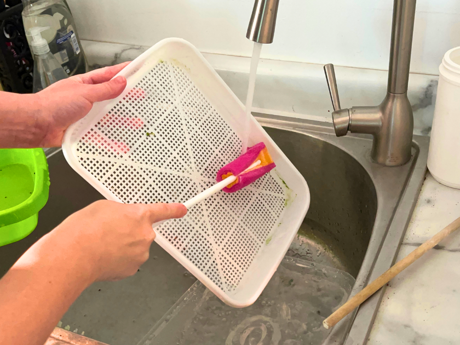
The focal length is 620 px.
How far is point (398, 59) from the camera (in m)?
0.86
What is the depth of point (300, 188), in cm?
95.6
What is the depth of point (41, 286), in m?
0.67
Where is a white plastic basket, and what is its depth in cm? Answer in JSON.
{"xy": [187, 163], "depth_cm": 86.1}
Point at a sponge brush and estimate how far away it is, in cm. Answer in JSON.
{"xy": [244, 165], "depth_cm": 87.5}
